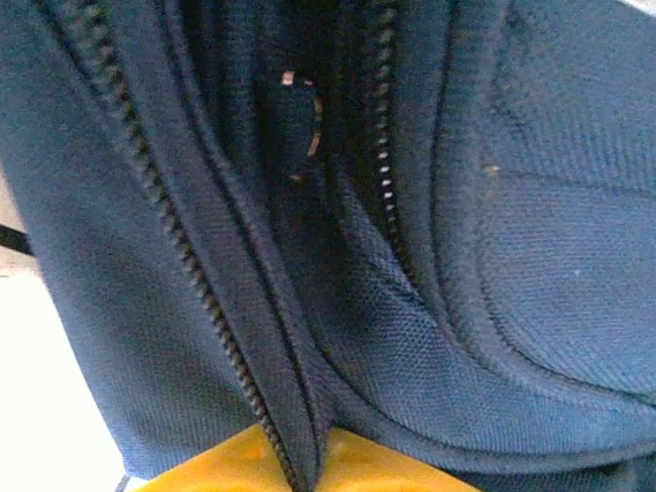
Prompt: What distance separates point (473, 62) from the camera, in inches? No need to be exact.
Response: 4 inches

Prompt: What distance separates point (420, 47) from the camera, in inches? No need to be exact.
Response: 3 inches

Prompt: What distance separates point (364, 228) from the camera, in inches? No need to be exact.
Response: 4 inches

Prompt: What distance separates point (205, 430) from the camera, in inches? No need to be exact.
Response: 4 inches

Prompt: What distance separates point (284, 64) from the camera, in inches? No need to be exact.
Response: 4 inches

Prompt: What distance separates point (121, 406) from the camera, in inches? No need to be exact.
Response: 4 inches

